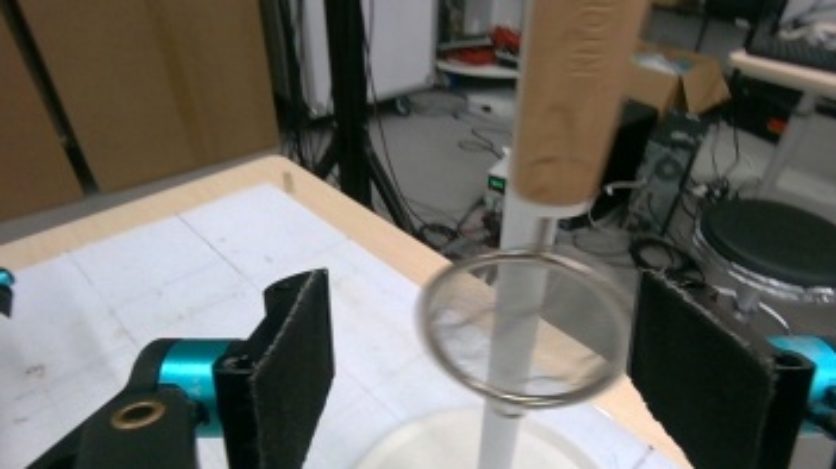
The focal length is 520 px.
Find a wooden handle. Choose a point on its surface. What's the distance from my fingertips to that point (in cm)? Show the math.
Where the fingertips would meet: pixel (469, 315), depth: about 11.2 cm
Wooden handle: pixel (582, 36), depth: about 13.4 cm
Ahead = object depth - fingertip depth = 13.4 - 11.2 = 2.2 cm
Right of the fingertips: about 3.1 cm
Down from the fingertips: about -7.1 cm
Distance = sqrt(ahead^2 + right^2 + down^2) = sqrt(2.2^2 + 3.1^2 + (-7.1)^2) = 8.1 cm
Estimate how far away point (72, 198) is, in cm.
179.4
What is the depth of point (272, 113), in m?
2.14
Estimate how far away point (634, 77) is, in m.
2.43
